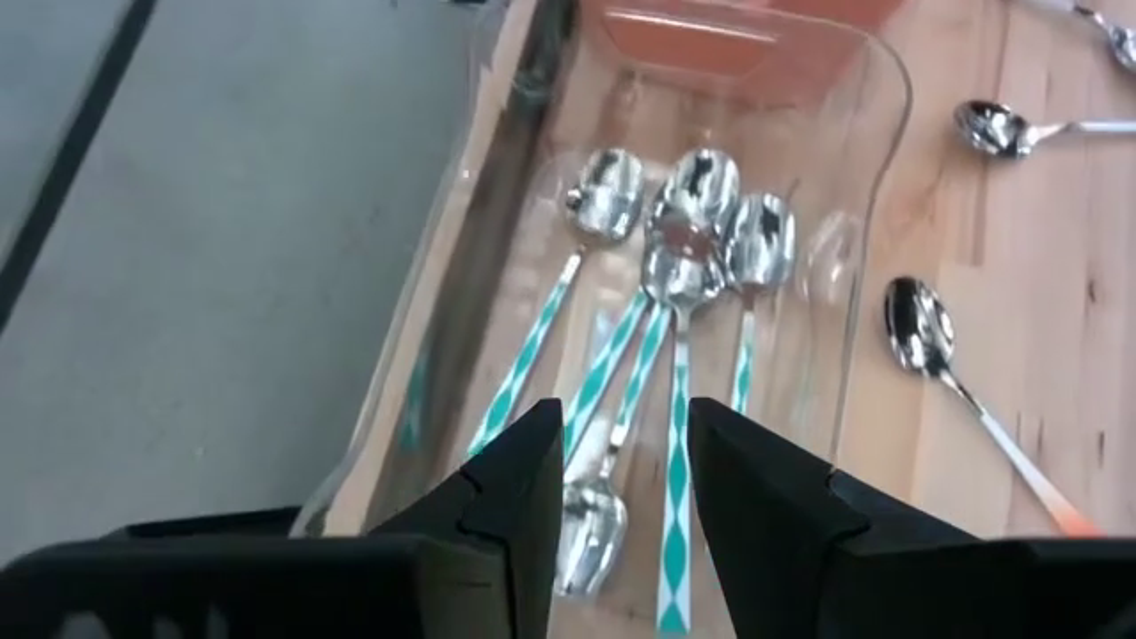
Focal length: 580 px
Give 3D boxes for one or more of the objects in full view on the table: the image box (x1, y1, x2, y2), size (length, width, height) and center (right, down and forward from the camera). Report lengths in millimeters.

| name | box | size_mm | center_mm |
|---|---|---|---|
| silver spoon | [648, 147, 740, 236] | [43, 39, 27] | [68, -64, 301] |

